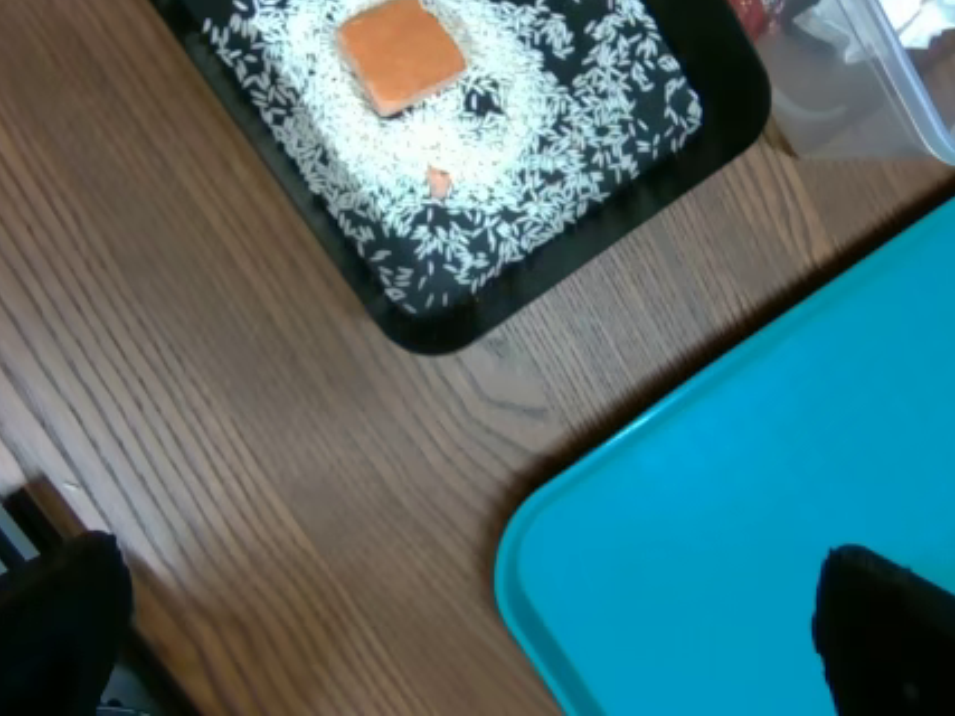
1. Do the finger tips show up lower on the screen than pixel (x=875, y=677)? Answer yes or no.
No.
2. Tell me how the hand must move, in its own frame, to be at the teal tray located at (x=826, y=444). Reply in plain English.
The fingertips will meet the teal tray located at (x=826, y=444) after a gripper-frame move of 0.175 meters right, 0.143 meters down and 0.224 meters forward.
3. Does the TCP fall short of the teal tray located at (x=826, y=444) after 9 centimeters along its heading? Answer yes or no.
Yes
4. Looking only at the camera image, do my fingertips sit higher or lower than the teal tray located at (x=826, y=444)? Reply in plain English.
In the camera image, the fingertips appear lower than the teal tray located at (x=826, y=444).
